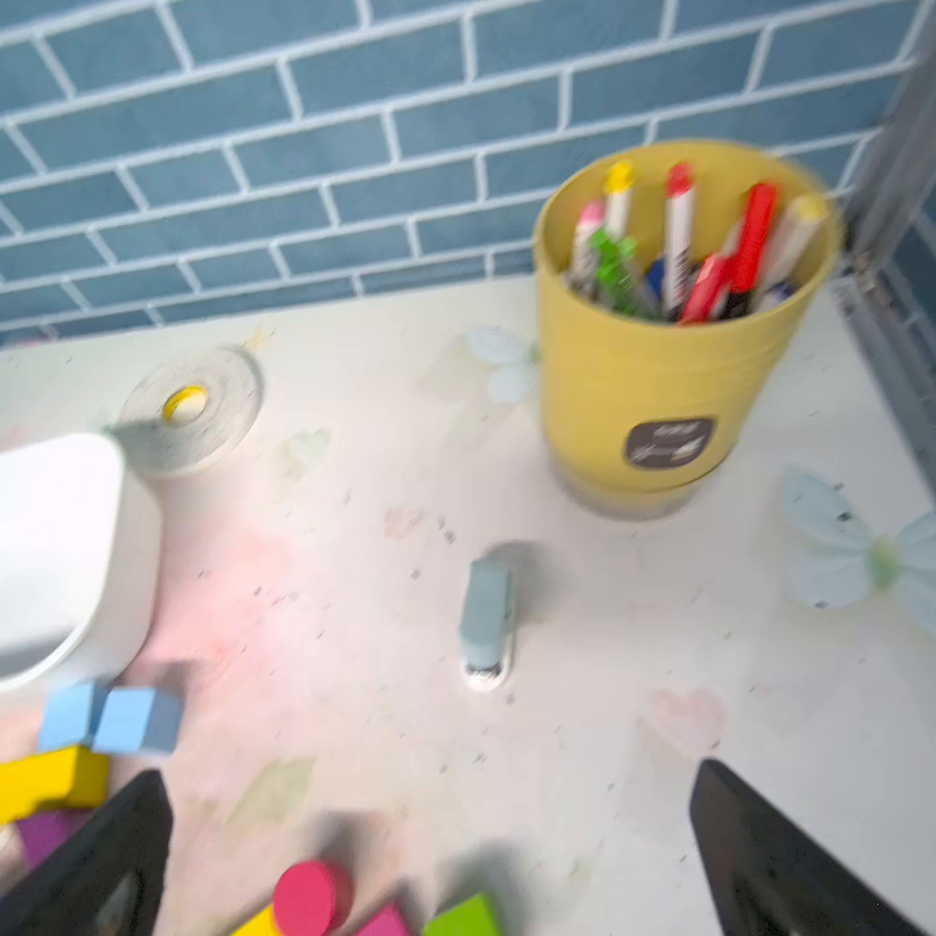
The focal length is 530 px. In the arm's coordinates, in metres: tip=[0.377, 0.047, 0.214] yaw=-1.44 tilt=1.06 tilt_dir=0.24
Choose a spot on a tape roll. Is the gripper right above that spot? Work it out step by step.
Tape roll: at (188, 414)
Where the gripper would land: (498, 835)
Gap right in the picture ~ -0.244 m
Gap up in the picture ~ 0.286 m
Picture right, in the arm's axes = (cos(yaw), sin(yaw)) = (cos(-1.44), sin(-1.44)) = (0.130, -0.991)
Picture up, in the arm's axes = (-sin(yaw), cos(yaw)) = (0.991, 0.130)
Move = gap right * picture right + gap up * picture up = -0.244 * (0.130, -0.991) + 0.286 * (0.991, 0.130) = (0.252, 0.279) m
Target = tip + move = (0.377, 0.047) + (0.252, 0.279) = (0.629, 0.326) m
Distance to move = sqrt(0.252**2 + 0.279**2) = 0.376 m
Lined up (within 0.02 m)? 0.376 >= 0.02, so no
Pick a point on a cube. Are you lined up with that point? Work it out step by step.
Cube: at (141, 713)
Where the gripper would land: (498, 835)
Gap right in the picture ~ -0.198 m
Gap up in the picture ~ 0.054 m
Picture right, in the arm's axes = (cos(yaw), sin(yaw)) = (cos(-1.44), sin(-1.44)) = (0.130, -0.991)
Picture up, in the arm's axes = (-sin(yaw), cos(yaw)) = (0.991, 0.130)
Move = gap right * picture right + gap up * picture up = -0.198 * (0.130, -0.991) + 0.054 * (0.991, 0.130) = (0.028, 0.203) m
Target = tip + move = (0.377, 0.047) + (0.028, 0.203) = (0.405, 0.250) m
Distance to move = sqrt(0.028**2 + 0.203**2) = 0.205 m
Lined up (within 0.02 m)? 0.205 >= 0.02, so no
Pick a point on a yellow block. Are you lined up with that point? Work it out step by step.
Yellow block: at (63, 778)
Where the gripper would land: (498, 835)
Gap right in the picture ~ -0.237 m
Gap up in the picture ~ 0.023 m
Picture right, in the arm's axes = (cos(yaw), sin(yaw)) = (cos(-1.44), sin(-1.44)) = (0.130, -0.991)
Picture up, in the arm's axes = (-sin(yaw), cos(yaw)) = (0.991, 0.130)
Move = gap right * picture right + gap up * picture up = -0.237 * (0.130, -0.991) + 0.023 * (0.991, 0.130) = (-0.008, 0.238) m
Target = tip + move = (0.377, 0.047) + (-0.008, 0.238) = (0.369, 0.285) m
Distance to move = sqrt((-0.008)**2 + 0.238**2) = 0.238 m
Lined up (within 0.02 m)? 0.238 >= 0.02, so no
